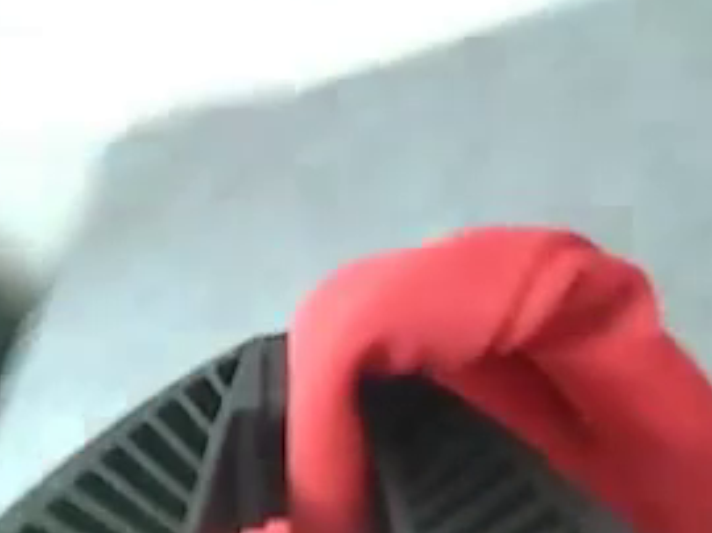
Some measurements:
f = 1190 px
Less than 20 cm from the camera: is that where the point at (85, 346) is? no
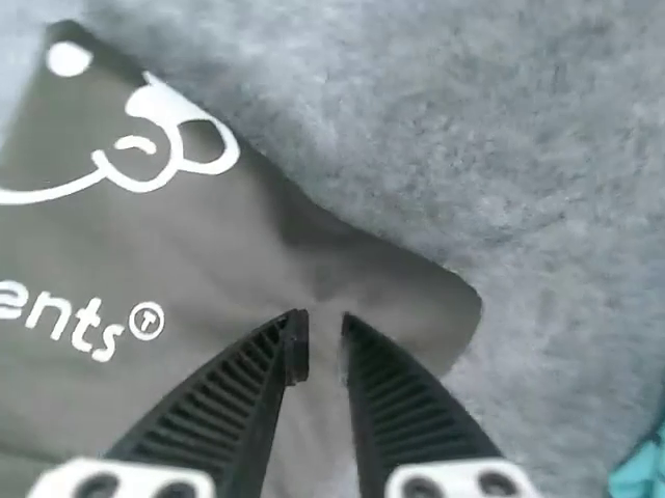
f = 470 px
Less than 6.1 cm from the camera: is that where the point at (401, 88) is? no
